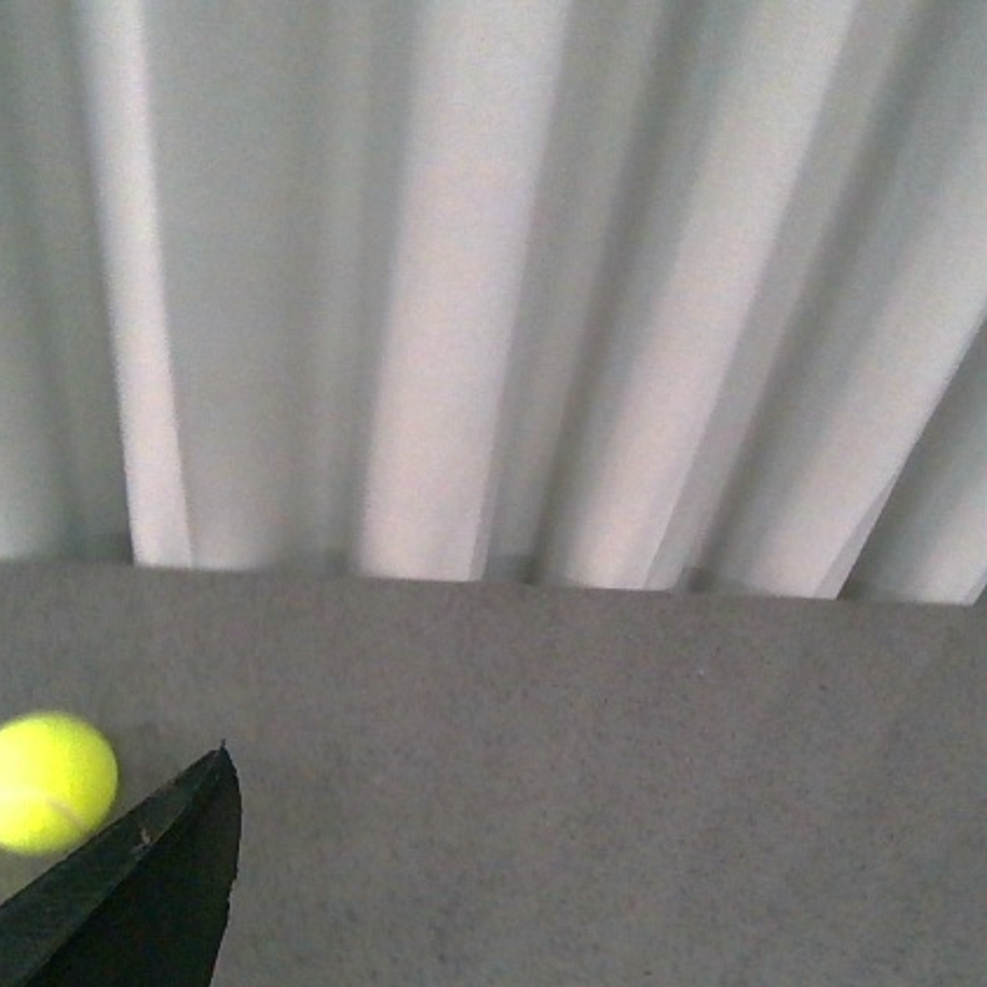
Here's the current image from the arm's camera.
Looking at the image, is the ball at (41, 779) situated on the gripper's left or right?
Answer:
To center on the ball at (41, 779), the arm must translate left.
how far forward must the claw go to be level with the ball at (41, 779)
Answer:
The approach-axis offset between the TCP and the ball at (41, 779) is 0.253 m.
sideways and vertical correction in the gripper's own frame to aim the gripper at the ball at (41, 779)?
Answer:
To line the gripper up with the ball at (41, 779) in its own frame, it should move 0.244 m to the left and 0.233 m down.
